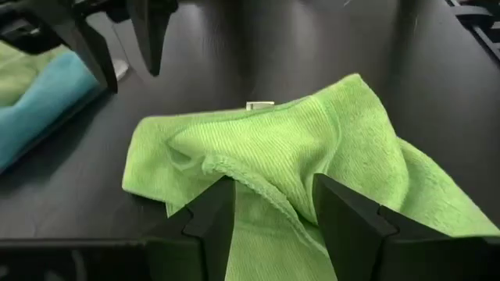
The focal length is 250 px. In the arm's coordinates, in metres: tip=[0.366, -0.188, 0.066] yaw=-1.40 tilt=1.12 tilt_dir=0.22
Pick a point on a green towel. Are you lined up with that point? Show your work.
Green towel: at (309, 127)
Spot straight below the gripper: (281, 253)
Gap right in the picture ≈ 0.027 m
Gap up in the picture ≈ 0.068 m
Picture right, in the arm's axes = (cos(yaw), sin(yaw)) = (cos(-1.40), sin(-1.40)) = (0.170, -0.985)
Picture up, in the arm's axes = (-sin(yaw), cos(yaw)) = (0.985, 0.170)
Move = gap right × picture right + gap up × picture up = 0.027 × (0.170, -0.985) + 0.068 × (0.985, 0.170) = (0.072, -0.015) m
Goal = tip + move = (0.366, -0.188) + (0.072, -0.015) = (0.438, -0.203) m
Length of the move = √(0.072² + (-0.015)²) = 0.074 m
Lined up (within 0.02 m)? 0.074 ≥ 0.02, so no
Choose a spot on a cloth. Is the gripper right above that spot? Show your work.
Cloth: at (65, 81)
Spot straight below the gripper: (281, 253)
Gap right in the picture ≈ -0.239 m
Gap up in the picture ≈ 0.197 m
Picture right, in the arm's axes = (cos(yaw), sin(yaw)) = (cos(-1.40), sin(-1.40)) = (0.170, -0.985)
Picture up, in the arm's axes = (-sin(yaw), cos(yaw)) = (0.985, 0.170)
Move = gap right × picture right + gap up × picture up = -0.239 × (0.170, -0.985) + 0.197 × (0.985, 0.170) = (0.153, 0.269) m
Goal = tip + move = (0.366, -0.188) + (0.153, 0.269) = (0.519, 0.081) m
Length of the move = √(0.153² + 0.269²) = 0.309 m
Lined up (within 0.02 m)? 0.309 ≥ 0.02, so no
